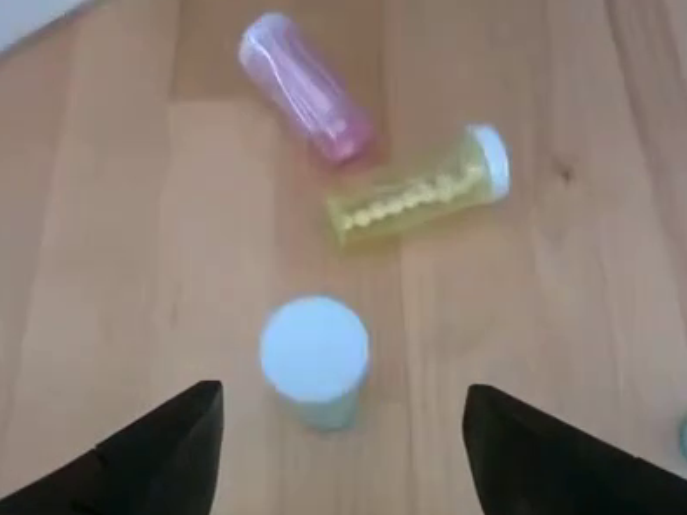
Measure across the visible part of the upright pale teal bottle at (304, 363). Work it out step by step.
Real size ≈ 2.6 cm
Edges: (260, 363), (368, 363)
Size in the image = 368 - 260 = 108 px
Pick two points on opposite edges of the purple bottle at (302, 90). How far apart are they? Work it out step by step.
Real size ≈ 2.5 cm
Edges: (280, 108), (329, 70)
Size in the image = sqrt((329 - 280)^2 + (108 - 70)^2) = 62 px
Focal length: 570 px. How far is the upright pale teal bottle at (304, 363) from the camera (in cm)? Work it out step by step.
Depth = focal length * real size / size in the image = 570 * 2.6 / 108 = 13.7 cm
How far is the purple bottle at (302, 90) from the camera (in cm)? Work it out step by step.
Depth = focal length * real size / size in the image = 570 * 2.5 / 62 = 23.0 cm
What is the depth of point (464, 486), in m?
0.178
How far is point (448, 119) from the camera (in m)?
0.227
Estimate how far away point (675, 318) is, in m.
0.191
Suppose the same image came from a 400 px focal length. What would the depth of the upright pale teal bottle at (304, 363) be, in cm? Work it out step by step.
Depth = focal length * real size / size in the image = 400 * 2.6 / 108 = 9.6 cm
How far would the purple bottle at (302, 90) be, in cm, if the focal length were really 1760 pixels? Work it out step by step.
Depth = focal length * real size / size in the image = 1760 * 2.5 / 62 = 71.0 cm
